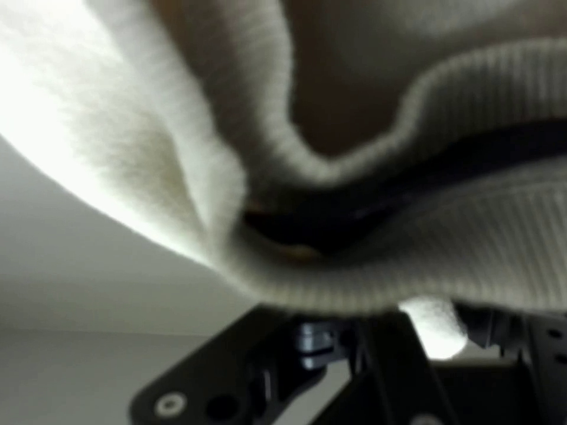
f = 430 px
What is the distance between the camera and the surface at (207, 330)? -> 99.5 centimeters
Let me know the depth of the surface at (130, 348). -> 104.4 centimeters
What's the straight distance from the surface at (207, 330) over to the surface at (10, 174)? -> 51.3 centimeters
Would you say the surface at (85, 383) lies more than 40 centimeters from where the camera is? -> yes
So how far away from us is the surface at (10, 174) in this picture? -> 91.0 centimeters
Estimate the real-world distance between the surface at (253, 333) and the surface at (130, 348). -> 104.4 centimeters
Is the surface at (508, 376) located more distant from the camera compared to the surface at (253, 333)? -> no
The surface at (58, 339) and the surface at (508, 376): distance? -> 120.6 centimeters
